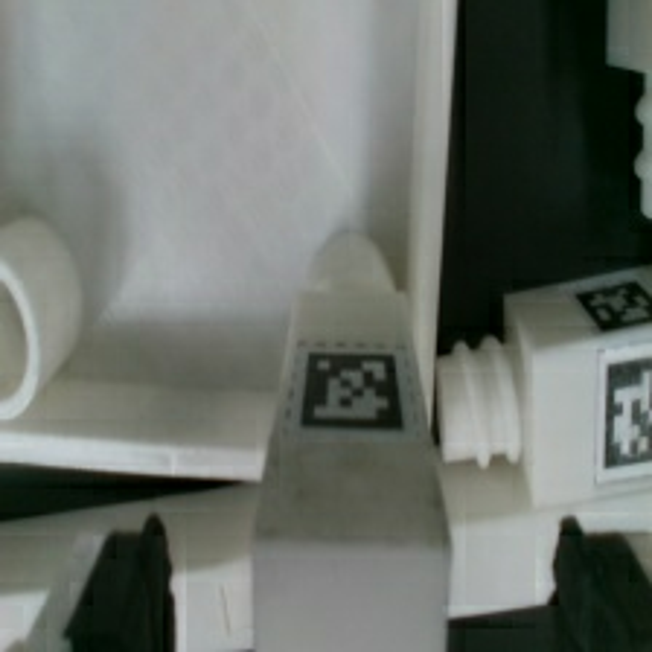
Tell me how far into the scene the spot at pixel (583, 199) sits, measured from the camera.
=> 6.1 in.
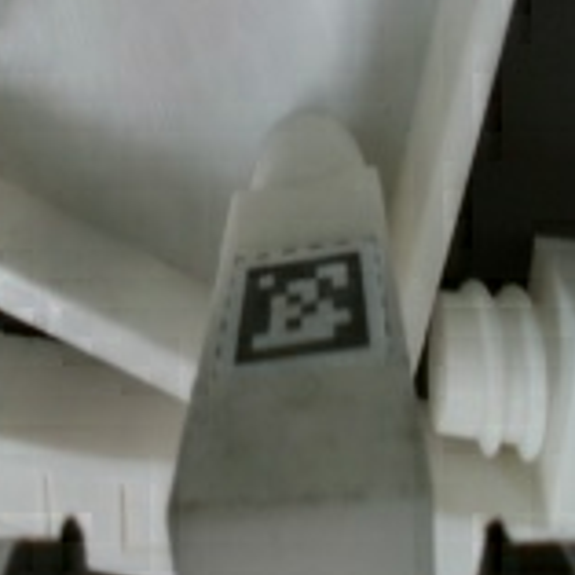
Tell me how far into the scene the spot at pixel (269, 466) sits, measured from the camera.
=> 2.8 in.
